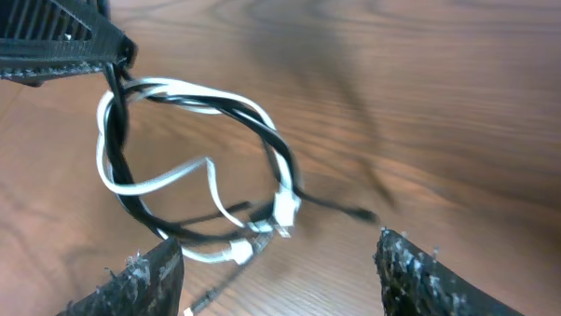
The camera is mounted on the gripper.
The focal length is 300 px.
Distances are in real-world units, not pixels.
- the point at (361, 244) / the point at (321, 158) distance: 10.2 cm
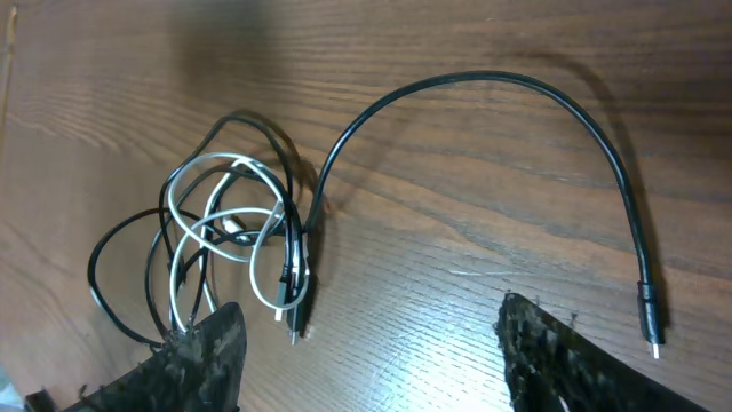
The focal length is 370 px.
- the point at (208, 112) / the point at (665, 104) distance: 33.9 cm
